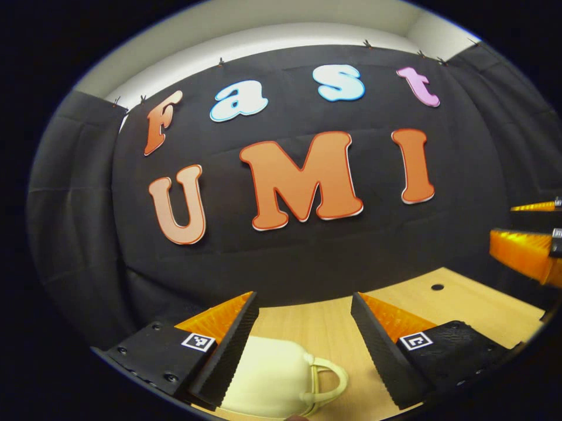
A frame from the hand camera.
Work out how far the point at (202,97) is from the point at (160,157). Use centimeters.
35.7 cm

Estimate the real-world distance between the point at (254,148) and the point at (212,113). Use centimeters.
28.1 cm

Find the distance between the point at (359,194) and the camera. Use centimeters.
63.0 cm

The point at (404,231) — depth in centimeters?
61.9 cm

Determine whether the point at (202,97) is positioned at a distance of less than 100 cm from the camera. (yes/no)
yes

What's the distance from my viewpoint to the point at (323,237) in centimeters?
67.4 cm

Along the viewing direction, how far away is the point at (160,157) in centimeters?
70.0 cm

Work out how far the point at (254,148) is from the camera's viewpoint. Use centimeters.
63.7 cm

